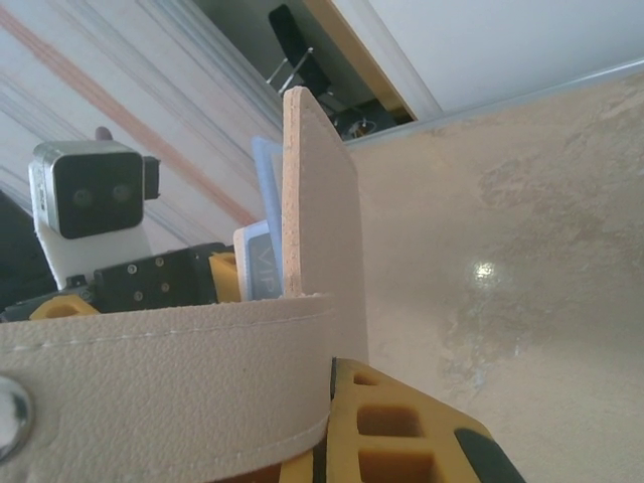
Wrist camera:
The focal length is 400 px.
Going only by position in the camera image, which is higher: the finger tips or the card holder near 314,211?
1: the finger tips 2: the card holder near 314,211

2

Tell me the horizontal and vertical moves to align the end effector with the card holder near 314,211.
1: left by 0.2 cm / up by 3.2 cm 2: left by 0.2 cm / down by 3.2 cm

1

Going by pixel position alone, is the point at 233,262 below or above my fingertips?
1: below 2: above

2

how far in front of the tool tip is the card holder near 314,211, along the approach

2.7 cm.

